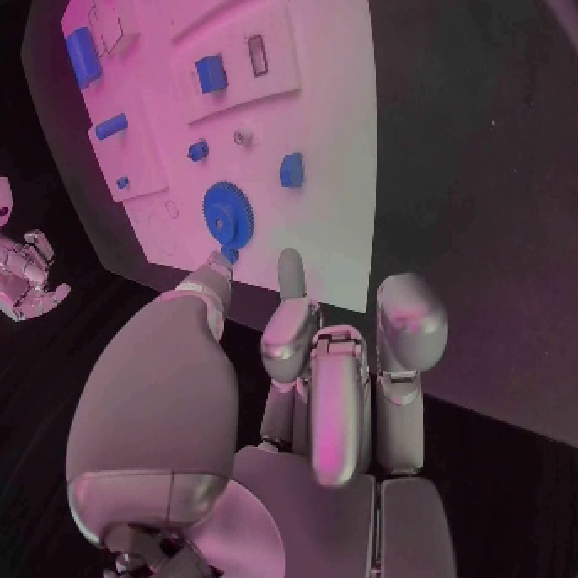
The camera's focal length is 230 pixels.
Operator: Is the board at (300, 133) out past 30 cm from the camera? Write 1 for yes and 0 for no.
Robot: 0
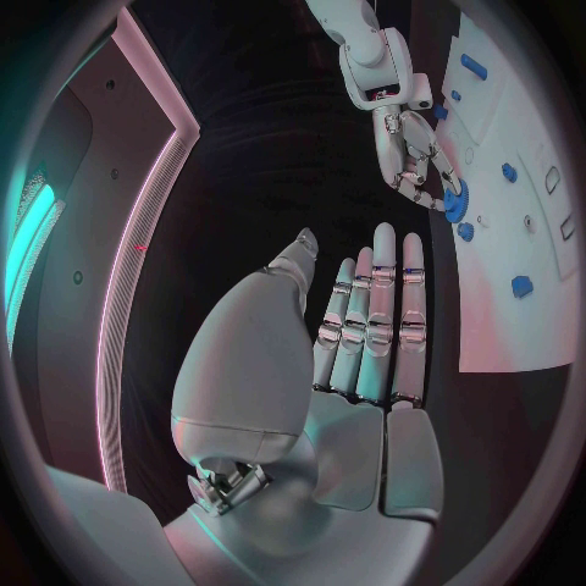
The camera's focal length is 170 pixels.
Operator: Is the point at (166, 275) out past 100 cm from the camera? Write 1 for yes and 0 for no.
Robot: 0
